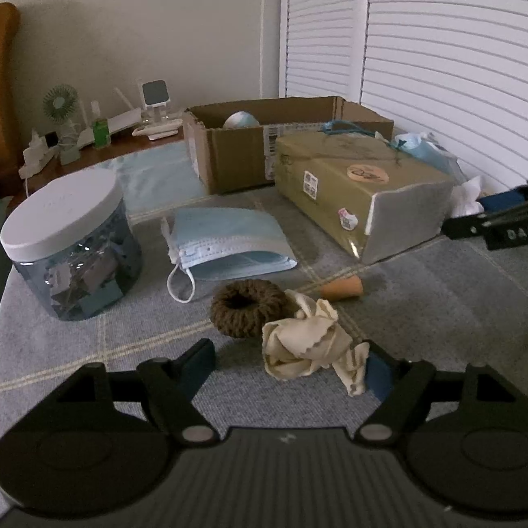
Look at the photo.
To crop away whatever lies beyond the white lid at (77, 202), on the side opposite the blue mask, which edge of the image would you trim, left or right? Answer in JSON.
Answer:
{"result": "left"}
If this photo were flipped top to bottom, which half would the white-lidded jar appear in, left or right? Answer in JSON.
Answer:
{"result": "left"}
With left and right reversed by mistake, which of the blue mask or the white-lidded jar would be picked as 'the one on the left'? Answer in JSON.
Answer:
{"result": "the blue mask"}
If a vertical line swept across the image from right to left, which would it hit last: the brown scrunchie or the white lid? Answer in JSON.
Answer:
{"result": "the white lid"}
